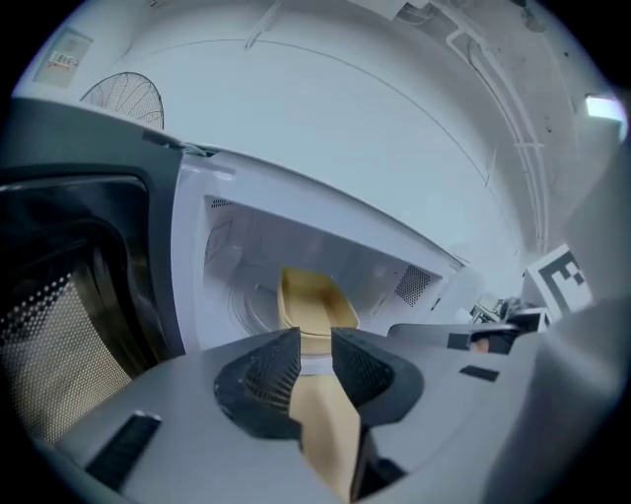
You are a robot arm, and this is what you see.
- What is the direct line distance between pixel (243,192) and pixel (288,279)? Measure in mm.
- 243 mm
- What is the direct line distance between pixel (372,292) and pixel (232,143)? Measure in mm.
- 333 mm
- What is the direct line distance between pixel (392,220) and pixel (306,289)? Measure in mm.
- 240 mm
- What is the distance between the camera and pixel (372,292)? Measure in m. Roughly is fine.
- 0.31 m
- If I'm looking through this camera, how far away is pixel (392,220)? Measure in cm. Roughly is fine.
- 12 cm
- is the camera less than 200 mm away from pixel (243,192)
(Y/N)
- Y
